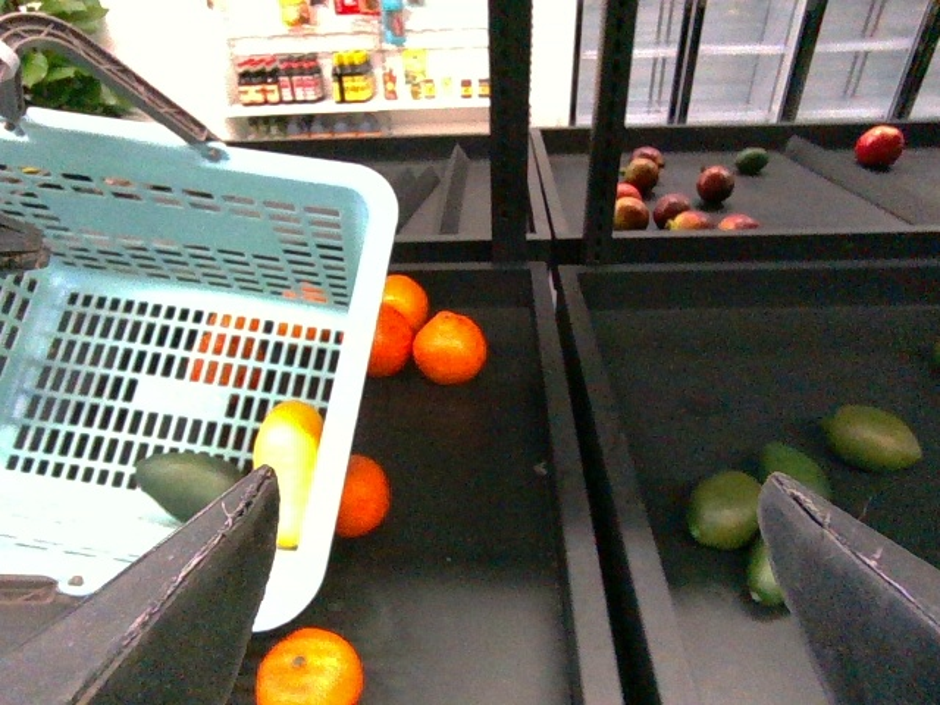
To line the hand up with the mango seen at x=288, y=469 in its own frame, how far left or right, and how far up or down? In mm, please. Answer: Move 154 millimetres left and 239 millimetres down.
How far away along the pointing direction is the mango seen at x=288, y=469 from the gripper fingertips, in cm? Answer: Something like 28.3 centimetres.
